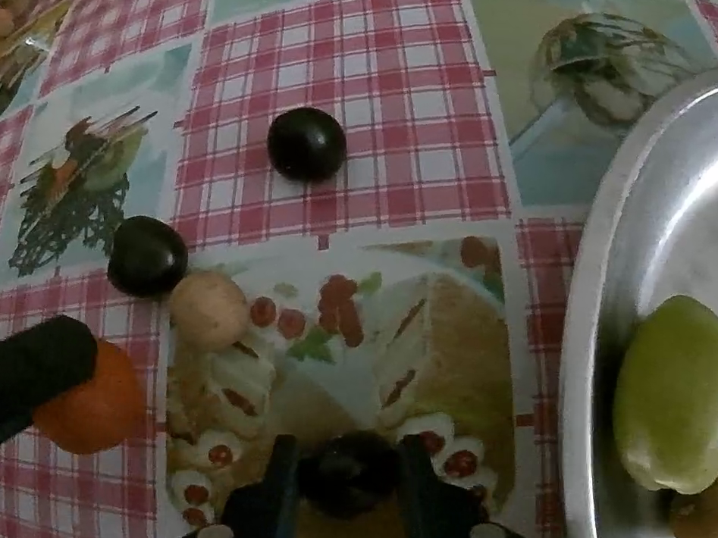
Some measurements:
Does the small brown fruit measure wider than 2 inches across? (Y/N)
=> N
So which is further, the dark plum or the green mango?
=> The dark plum is the farther one.
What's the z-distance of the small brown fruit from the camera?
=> The small brown fruit sits about 5 inches away.
